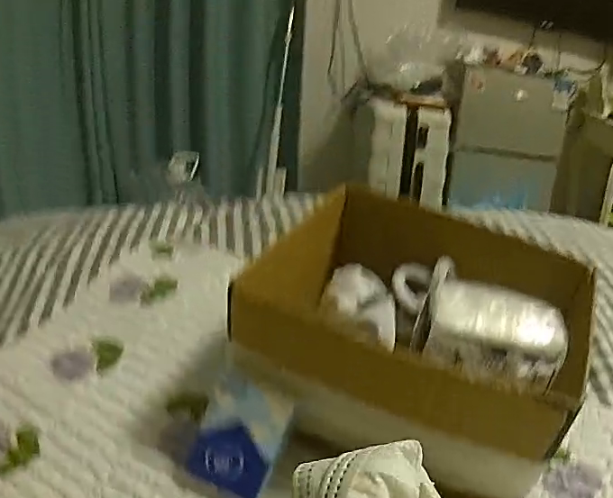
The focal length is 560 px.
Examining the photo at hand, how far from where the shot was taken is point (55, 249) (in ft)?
1.86

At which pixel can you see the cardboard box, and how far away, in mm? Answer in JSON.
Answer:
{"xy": [435, 388], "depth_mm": 279}

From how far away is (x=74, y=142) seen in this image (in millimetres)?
2101

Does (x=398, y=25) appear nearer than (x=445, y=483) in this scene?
No

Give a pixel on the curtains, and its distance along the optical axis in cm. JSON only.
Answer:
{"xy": [30, 3], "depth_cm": 161.5}

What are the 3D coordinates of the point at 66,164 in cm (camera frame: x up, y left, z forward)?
(37.5, 92.9, 202.2)

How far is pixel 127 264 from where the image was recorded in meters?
0.54

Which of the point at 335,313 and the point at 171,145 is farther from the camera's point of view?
the point at 171,145

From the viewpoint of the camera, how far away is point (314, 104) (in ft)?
6.89

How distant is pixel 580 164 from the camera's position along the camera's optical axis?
6.451 feet

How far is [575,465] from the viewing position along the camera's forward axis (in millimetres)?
342

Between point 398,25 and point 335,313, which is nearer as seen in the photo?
point 335,313

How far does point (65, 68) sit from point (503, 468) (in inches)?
84.80

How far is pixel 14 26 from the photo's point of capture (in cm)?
153.6

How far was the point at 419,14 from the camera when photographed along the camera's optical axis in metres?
1.94

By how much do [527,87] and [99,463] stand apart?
5.777 feet

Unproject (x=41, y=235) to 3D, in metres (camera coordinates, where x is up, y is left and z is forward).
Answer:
(0.032, 0.315, 0.612)

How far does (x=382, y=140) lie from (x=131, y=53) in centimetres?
106.9

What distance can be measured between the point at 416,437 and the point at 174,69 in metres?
2.03
